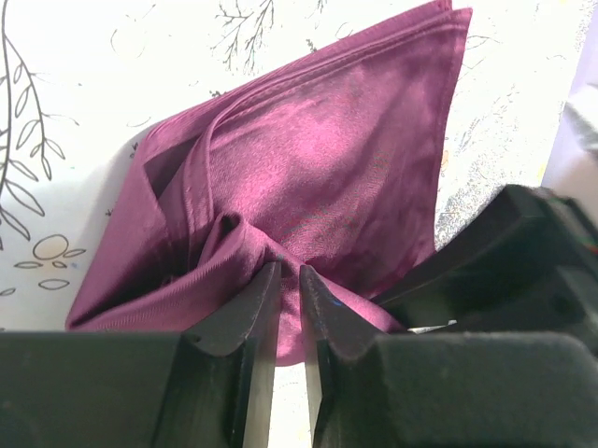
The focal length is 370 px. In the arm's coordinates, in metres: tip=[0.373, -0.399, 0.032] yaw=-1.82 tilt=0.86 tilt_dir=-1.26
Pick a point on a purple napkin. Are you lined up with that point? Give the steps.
Purple napkin: pixel (308, 165)
Spot straight below the gripper: (286, 270)
Gap right in the picture ~ 0.021 m
Gap up in the picture ~ 0.039 m
Picture right, in the arm's axes = (cos(yaw), sin(yaw)) = (cos(-1.82), sin(-1.82)) = (-0.247, -0.969)
Picture up, in the arm's axes = (-sin(yaw), cos(yaw)) = (0.969, -0.247)
Move = gap right * picture right + gap up * picture up = 0.021 * (-0.247, -0.969) + 0.039 * (0.969, -0.247) = (0.033, -0.030) m
Goal = tip + move = (0.373, -0.399) + (0.033, -0.030) = (0.406, -0.429) m
Distance to move = sqrt(0.033**2 + (-0.030)**2) = 0.045 m
Lined up (within 0.02 m)? 0.045 >= 0.02, so no
